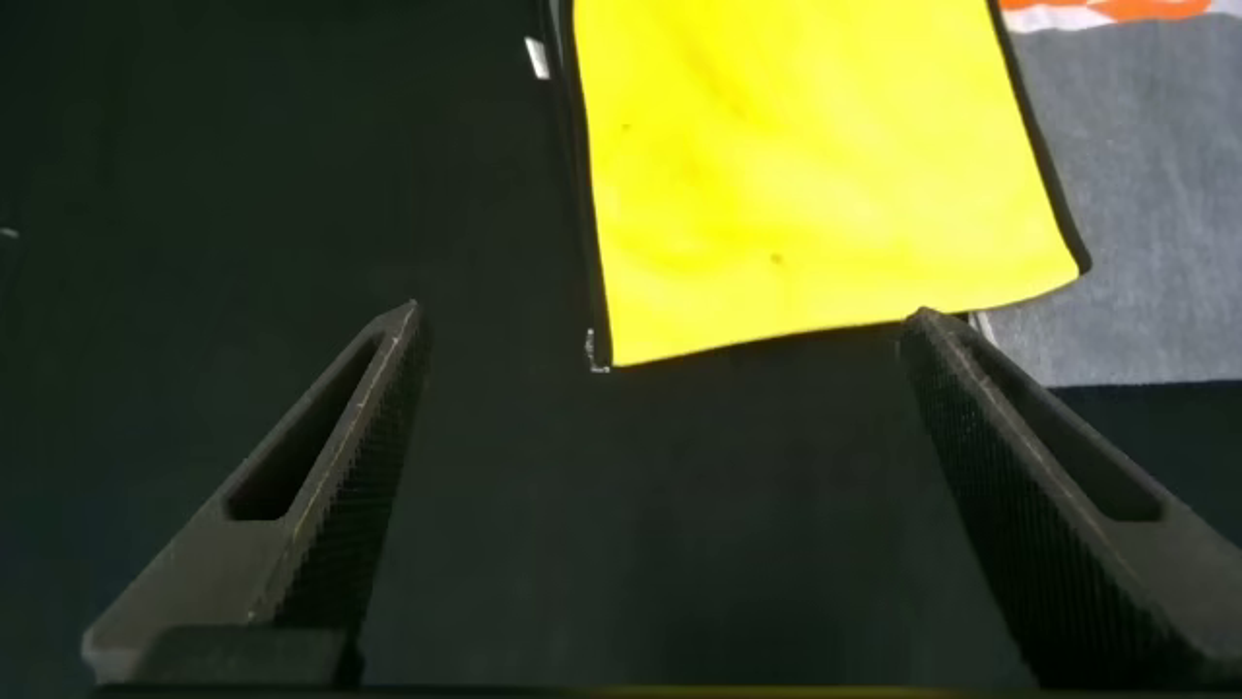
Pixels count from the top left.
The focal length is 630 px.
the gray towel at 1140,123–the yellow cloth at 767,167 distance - 27.0 cm
